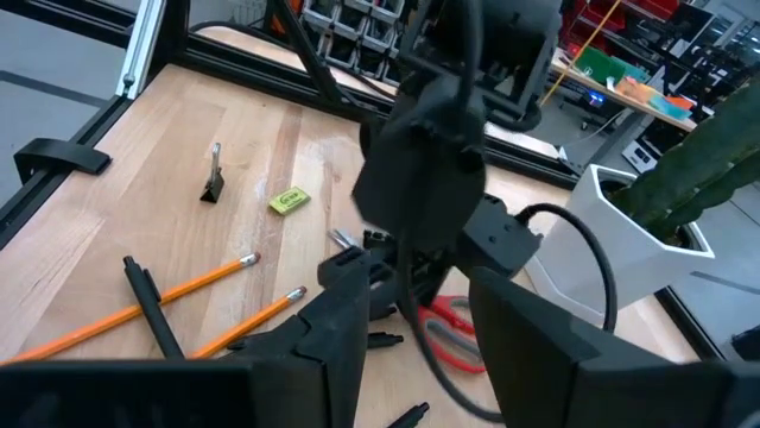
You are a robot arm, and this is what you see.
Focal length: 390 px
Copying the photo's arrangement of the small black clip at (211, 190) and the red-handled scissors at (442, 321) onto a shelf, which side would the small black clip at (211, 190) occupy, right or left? Left.
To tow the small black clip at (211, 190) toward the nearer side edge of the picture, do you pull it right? No.
